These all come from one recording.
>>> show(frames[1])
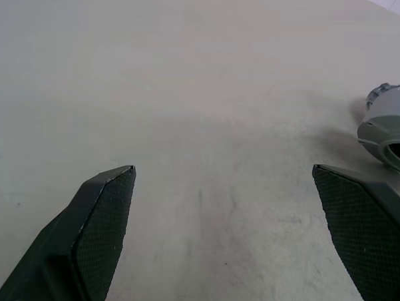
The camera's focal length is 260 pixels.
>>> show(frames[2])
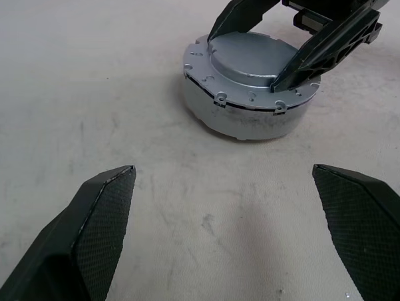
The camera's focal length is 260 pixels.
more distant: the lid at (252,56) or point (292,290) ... The lid at (252,56).
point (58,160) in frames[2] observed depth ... 160 millimetres.
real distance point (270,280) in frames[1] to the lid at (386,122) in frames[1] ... 121 millimetres.
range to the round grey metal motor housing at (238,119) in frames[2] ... 158 millimetres.
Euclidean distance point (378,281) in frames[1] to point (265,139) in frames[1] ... 153 millimetres.
